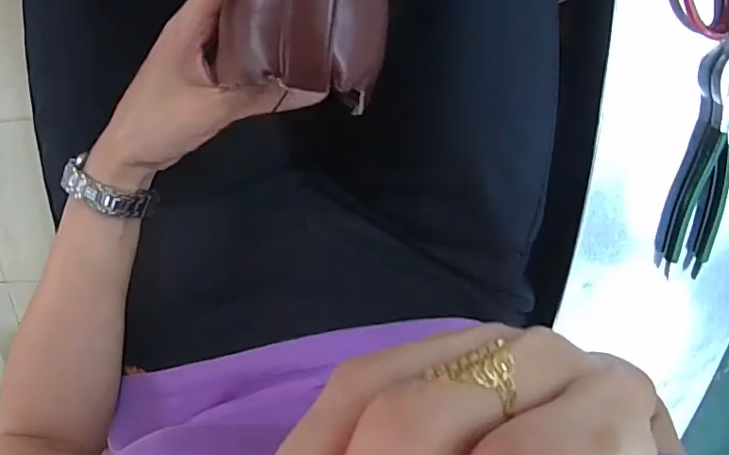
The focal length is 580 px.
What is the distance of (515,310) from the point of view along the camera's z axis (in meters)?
0.415

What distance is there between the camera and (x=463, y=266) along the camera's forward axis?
369 millimetres

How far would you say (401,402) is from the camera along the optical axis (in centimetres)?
9.8

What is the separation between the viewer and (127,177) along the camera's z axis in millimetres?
292

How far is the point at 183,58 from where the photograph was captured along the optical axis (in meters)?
0.268

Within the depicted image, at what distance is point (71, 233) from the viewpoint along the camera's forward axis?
296mm

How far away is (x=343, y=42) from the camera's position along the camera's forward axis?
0.661 feet
